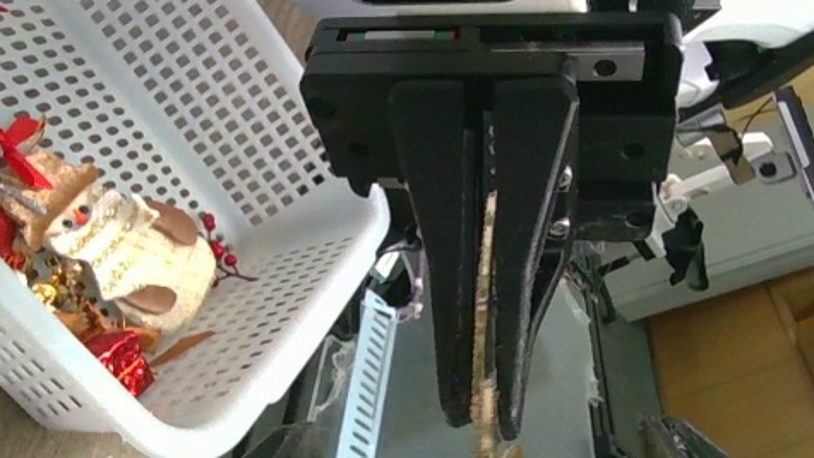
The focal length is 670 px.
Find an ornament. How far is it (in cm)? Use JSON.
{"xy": [144, 249], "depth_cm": 38.3}
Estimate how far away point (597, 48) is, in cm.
17.5
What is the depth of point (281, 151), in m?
0.465
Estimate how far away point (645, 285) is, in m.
3.477
